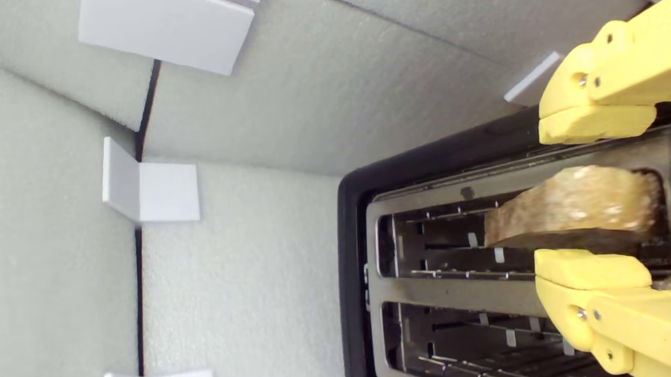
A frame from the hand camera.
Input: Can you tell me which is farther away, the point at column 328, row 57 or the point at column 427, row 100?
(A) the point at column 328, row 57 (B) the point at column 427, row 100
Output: (B)
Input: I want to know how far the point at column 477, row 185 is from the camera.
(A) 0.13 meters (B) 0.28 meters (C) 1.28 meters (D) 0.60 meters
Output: (B)
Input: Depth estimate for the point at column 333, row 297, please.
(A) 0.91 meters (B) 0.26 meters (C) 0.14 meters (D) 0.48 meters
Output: (D)
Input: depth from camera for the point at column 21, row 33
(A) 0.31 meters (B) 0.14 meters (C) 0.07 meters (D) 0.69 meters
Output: (A)
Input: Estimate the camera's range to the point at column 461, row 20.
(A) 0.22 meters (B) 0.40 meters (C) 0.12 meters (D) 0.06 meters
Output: (B)
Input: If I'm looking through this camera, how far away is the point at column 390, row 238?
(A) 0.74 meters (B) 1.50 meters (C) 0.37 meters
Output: (C)
